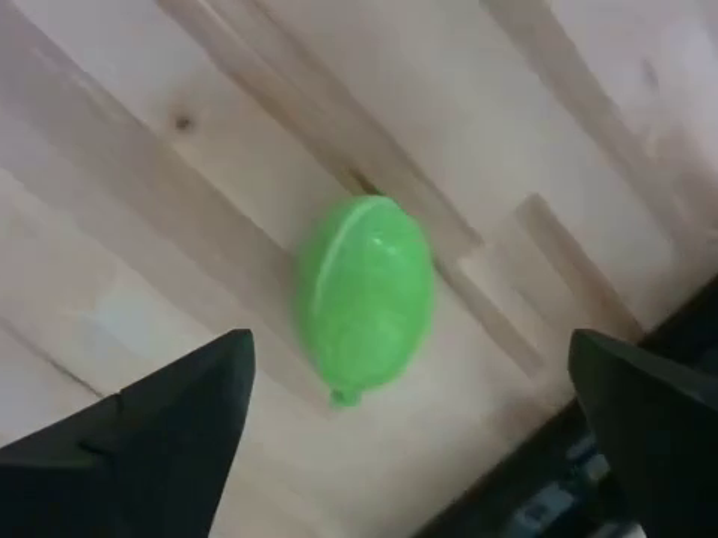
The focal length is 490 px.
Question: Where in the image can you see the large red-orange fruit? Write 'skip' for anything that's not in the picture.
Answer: skip

